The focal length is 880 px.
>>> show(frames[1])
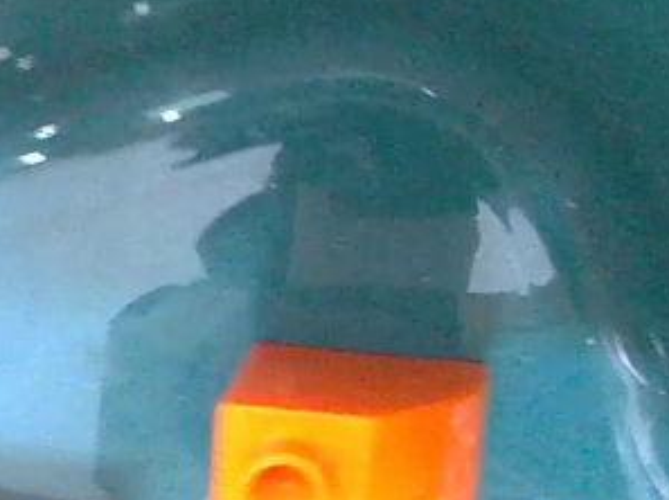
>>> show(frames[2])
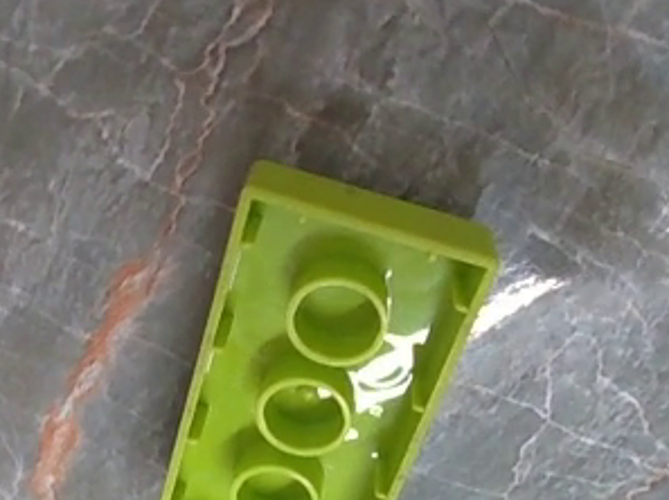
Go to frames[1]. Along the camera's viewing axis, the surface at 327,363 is 11 centimetres out.
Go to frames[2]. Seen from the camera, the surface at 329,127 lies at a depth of 11 centimetres.
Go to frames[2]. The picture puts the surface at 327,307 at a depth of 11 centimetres.
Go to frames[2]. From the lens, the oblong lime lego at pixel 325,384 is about 12 centimetres away.
